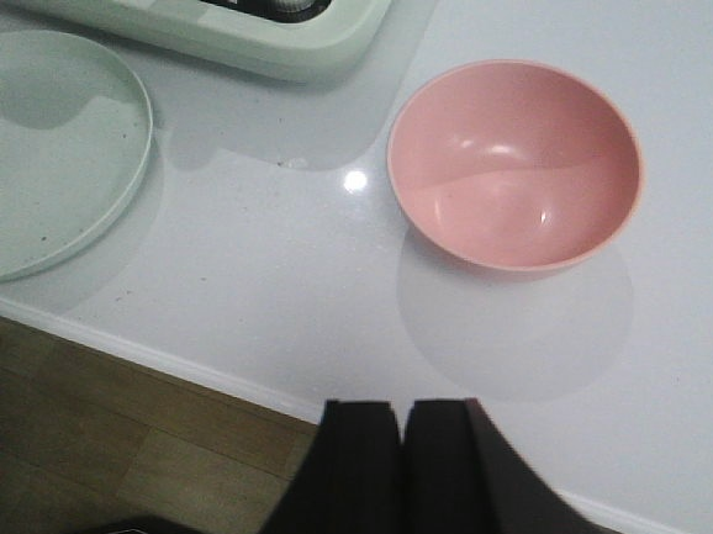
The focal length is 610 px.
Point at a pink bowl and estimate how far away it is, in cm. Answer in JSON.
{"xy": [513, 163], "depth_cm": 38.1}
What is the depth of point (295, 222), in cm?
37.6
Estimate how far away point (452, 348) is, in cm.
34.3
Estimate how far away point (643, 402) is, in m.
0.33
